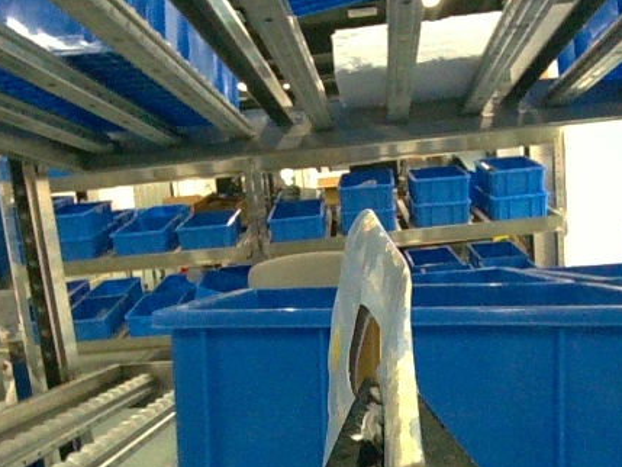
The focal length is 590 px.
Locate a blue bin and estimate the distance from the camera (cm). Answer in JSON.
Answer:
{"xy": [534, 386], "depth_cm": 46.5}

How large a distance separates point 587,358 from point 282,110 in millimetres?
794

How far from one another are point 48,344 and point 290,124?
2.143 feet

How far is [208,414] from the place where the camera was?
51.0cm

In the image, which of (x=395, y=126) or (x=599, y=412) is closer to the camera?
(x=599, y=412)

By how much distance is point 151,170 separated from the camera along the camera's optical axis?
126.7 centimetres

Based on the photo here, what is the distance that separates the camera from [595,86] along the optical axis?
1.11 m

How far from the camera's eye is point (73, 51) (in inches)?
31.54

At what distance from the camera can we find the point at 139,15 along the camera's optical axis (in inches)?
27.27

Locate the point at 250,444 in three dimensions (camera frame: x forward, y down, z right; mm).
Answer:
(506, 186, -53)

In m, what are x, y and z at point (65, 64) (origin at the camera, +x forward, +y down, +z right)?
(0.816, -0.229, -0.331)

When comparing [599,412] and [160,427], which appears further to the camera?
[160,427]

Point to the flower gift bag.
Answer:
(376, 283)

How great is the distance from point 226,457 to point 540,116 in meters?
0.90

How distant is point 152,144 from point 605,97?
89.5 centimetres

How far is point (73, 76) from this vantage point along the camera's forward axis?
2.740 ft

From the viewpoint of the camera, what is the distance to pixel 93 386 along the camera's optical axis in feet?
3.96

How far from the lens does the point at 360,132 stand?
1169 mm

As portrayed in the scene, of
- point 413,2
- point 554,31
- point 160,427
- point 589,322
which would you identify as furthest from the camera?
point 160,427
